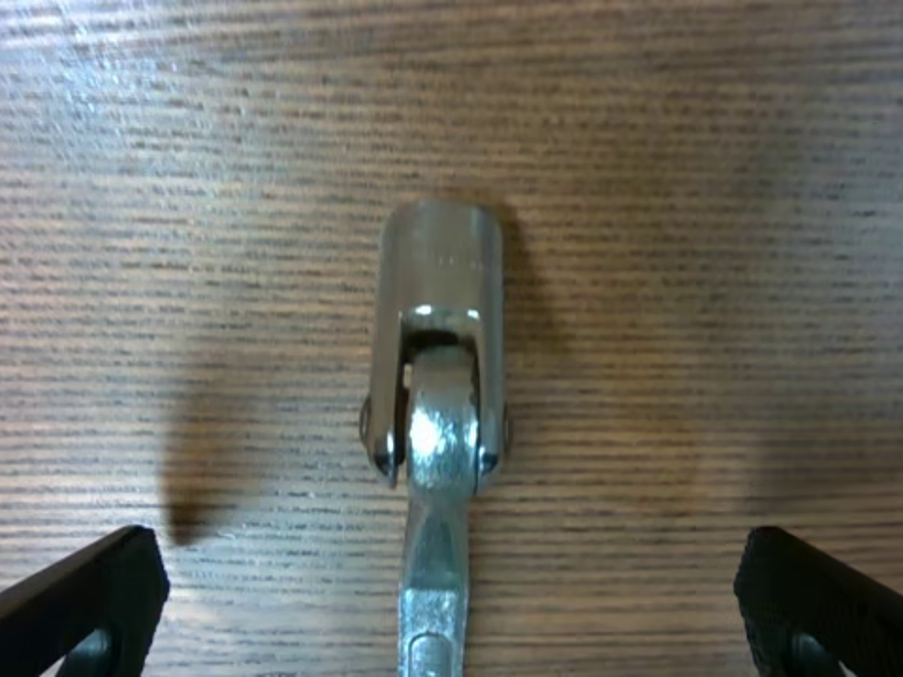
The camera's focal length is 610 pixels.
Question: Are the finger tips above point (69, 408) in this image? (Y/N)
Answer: N

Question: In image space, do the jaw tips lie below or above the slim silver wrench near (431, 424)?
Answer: below

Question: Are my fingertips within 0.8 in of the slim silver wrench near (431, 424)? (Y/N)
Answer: N

